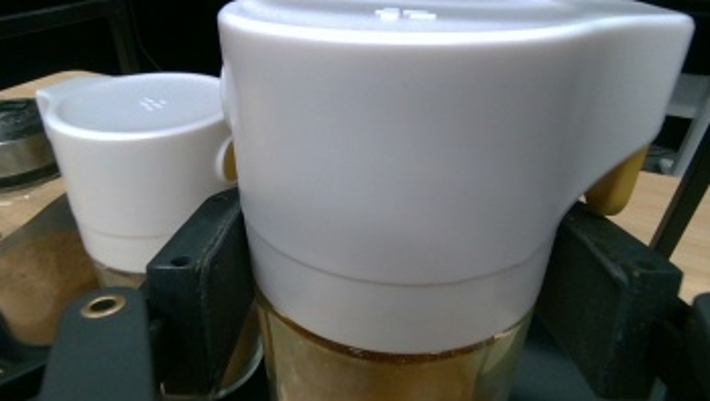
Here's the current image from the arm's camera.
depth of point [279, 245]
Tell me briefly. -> Somewhere near 2.7 inches.
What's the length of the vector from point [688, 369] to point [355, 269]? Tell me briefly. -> Somewhere around 1.9 inches.
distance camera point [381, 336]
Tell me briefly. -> It's roughly 2.7 inches from the lens.
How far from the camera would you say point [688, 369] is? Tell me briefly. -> 2.4 inches, roughly.
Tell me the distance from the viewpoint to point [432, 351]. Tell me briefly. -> The camera is 2.7 inches from point [432, 351].
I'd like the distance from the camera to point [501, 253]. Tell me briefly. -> 2.5 inches.
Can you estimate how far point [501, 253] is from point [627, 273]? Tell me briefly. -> It comes to 0.8 inches.
